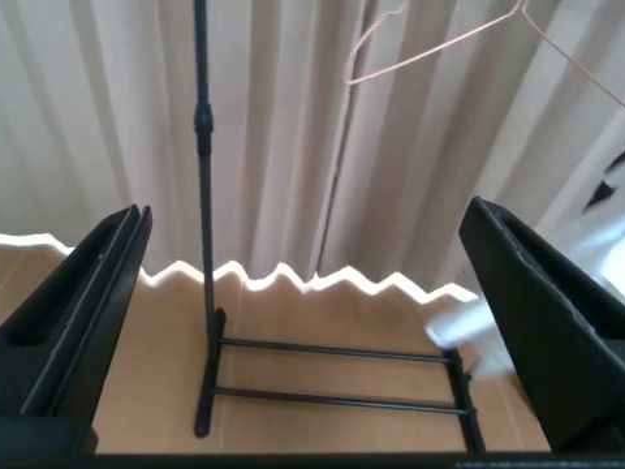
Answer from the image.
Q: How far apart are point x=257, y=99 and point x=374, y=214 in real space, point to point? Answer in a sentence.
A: Point x=374, y=214 lies at a distance from point x=257, y=99 of about 0.53 m.
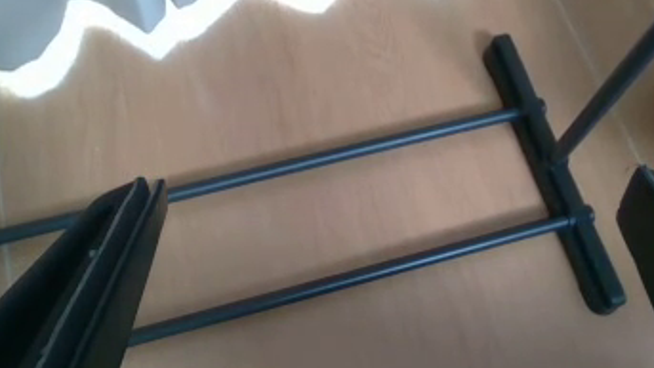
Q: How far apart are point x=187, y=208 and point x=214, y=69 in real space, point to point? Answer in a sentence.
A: Point x=214, y=69 lies at a distance from point x=187, y=208 of about 0.22 m.
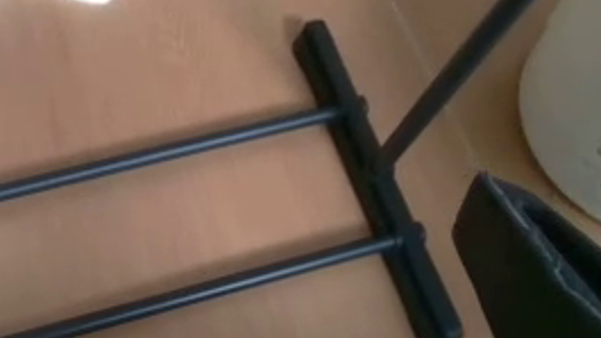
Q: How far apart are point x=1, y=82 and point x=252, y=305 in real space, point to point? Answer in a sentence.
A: Point x=252, y=305 lies at a distance from point x=1, y=82 of about 0.39 m.
